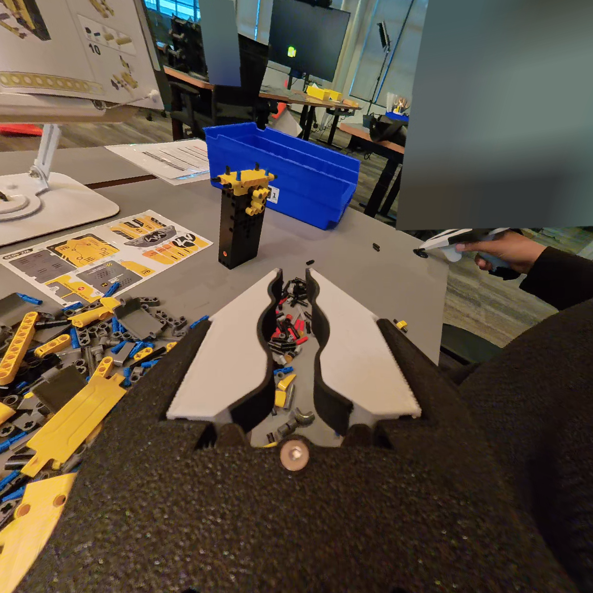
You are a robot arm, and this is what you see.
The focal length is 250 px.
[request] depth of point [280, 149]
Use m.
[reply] 0.62m
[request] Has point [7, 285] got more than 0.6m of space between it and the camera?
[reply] No
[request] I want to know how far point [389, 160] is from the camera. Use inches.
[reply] 61in
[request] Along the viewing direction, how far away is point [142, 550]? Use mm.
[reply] 40mm
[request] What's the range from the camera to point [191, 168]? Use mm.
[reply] 563mm
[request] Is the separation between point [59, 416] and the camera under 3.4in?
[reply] No
